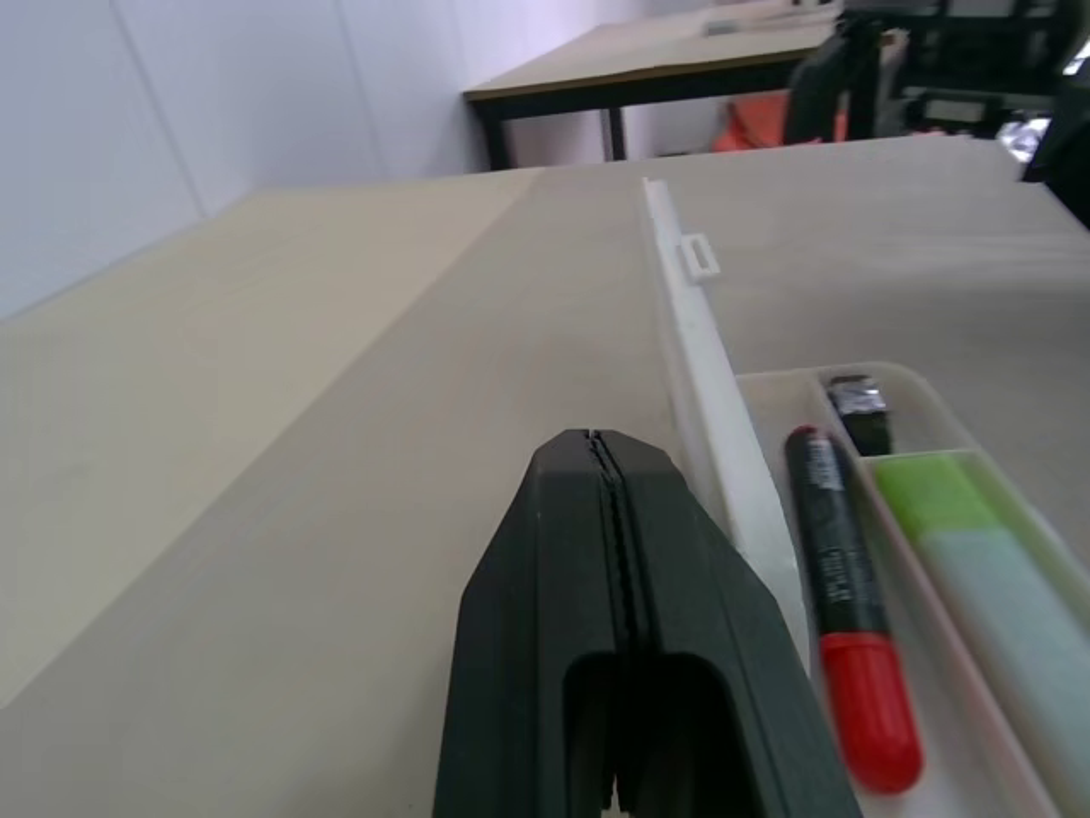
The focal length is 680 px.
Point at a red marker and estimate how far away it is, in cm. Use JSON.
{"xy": [869, 697], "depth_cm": 14.7}
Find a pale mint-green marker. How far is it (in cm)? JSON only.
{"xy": [1027, 643], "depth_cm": 15.5}
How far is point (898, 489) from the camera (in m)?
0.204
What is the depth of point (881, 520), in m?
0.201
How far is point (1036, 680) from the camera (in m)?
0.147
